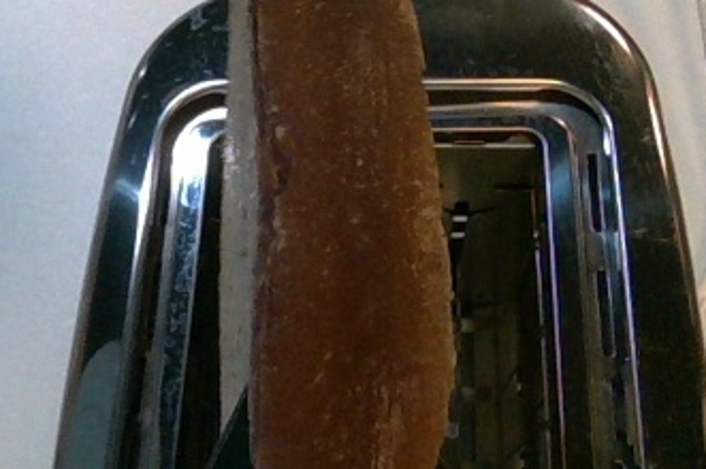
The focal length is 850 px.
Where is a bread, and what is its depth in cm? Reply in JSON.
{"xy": [338, 297], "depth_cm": 7.2}
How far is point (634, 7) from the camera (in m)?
0.46
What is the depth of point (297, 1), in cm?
8.7
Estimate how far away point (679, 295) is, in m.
0.20
